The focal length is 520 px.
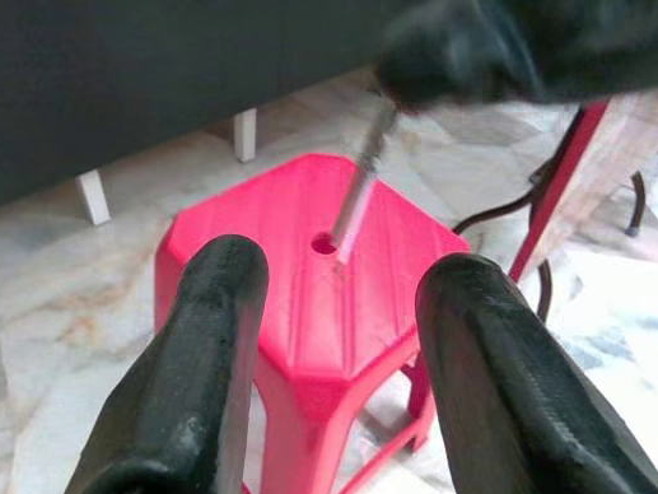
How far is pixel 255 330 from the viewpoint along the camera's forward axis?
95 millimetres

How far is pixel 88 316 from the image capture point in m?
0.96

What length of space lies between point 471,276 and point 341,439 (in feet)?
1.48

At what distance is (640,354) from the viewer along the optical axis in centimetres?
106.1

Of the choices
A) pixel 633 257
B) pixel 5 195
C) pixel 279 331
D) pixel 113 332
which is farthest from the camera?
pixel 633 257

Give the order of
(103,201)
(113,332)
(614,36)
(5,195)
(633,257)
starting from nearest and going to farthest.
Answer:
(614,36) < (5,195) < (113,332) < (103,201) < (633,257)

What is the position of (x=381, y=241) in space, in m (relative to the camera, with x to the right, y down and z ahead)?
(0.055, -0.007, 0.560)

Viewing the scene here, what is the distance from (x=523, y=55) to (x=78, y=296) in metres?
1.05

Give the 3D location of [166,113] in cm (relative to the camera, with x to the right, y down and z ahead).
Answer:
(-30.5, -24.9, 94.7)

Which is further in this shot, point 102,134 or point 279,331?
point 102,134

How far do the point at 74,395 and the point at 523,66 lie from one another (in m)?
0.94

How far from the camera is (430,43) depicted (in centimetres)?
9.3

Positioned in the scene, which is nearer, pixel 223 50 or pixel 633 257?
pixel 223 50

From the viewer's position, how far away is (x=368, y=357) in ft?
1.50

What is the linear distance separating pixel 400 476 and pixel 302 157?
54.0 centimetres

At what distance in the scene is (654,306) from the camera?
3.797 ft

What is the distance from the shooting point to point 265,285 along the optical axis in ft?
0.35

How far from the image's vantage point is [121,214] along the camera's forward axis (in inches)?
45.48

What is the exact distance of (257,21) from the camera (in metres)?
0.97

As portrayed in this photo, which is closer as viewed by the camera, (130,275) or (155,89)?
(155,89)

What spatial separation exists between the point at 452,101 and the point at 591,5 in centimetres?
2.6

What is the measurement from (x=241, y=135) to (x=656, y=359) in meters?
1.03

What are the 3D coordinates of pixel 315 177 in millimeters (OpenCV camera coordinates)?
(-18, -84, 624)
